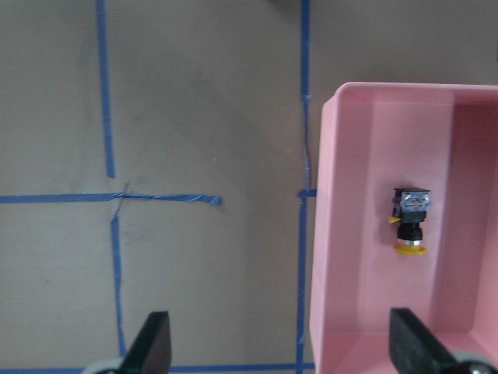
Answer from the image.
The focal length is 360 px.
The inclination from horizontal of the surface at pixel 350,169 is 1 degree.
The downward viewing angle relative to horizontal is 81 degrees.
